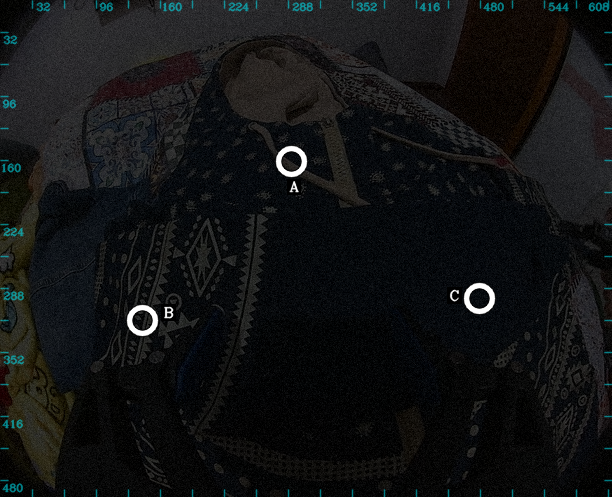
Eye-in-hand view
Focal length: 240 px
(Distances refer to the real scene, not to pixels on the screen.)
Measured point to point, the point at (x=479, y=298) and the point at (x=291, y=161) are 171 mm apart.
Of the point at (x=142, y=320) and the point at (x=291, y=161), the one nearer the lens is the point at (x=142, y=320).
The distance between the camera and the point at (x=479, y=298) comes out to 130 mm.
